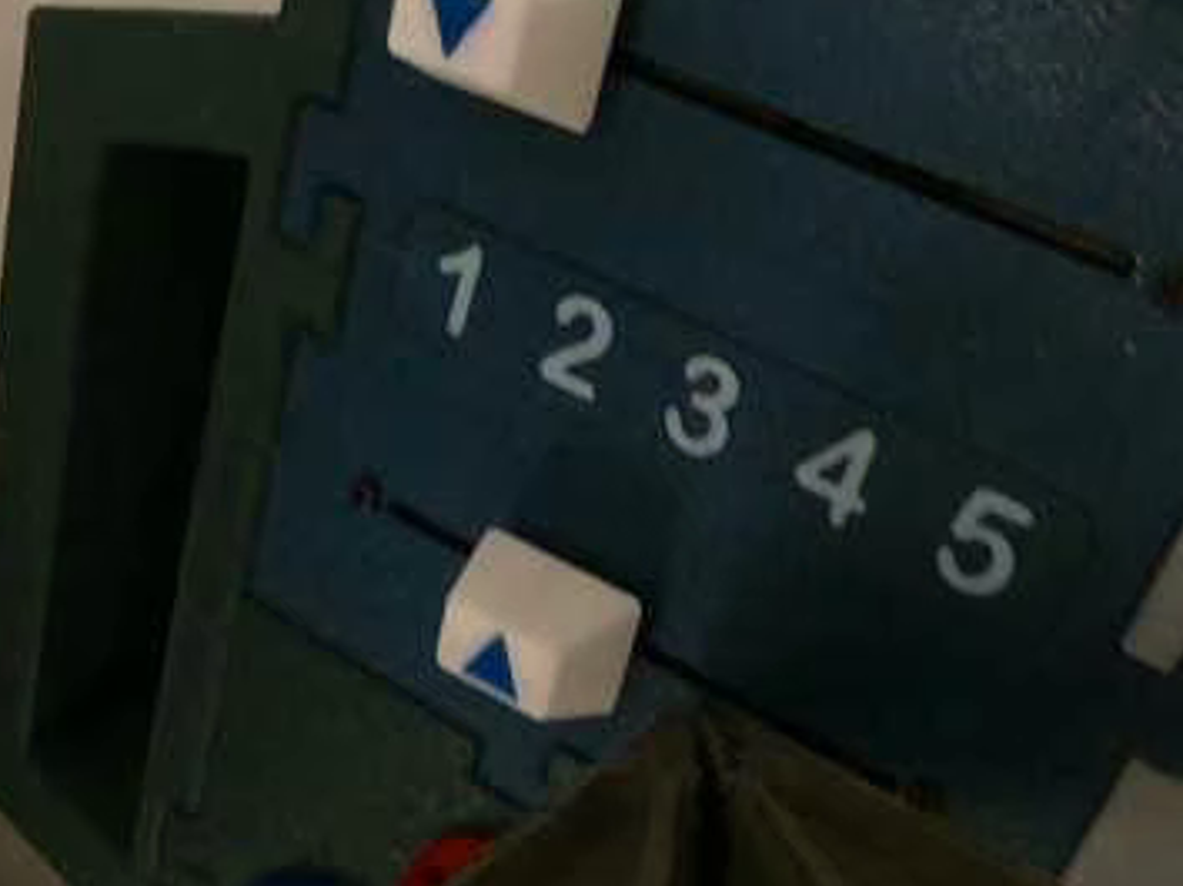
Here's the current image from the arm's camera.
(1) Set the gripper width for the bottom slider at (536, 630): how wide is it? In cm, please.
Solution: 2.0 centimeters
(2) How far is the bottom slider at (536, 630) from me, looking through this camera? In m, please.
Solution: 0.140 meters
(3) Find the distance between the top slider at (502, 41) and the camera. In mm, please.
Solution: 123 millimeters
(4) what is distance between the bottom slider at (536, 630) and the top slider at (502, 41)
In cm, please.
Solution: 5.5 centimeters
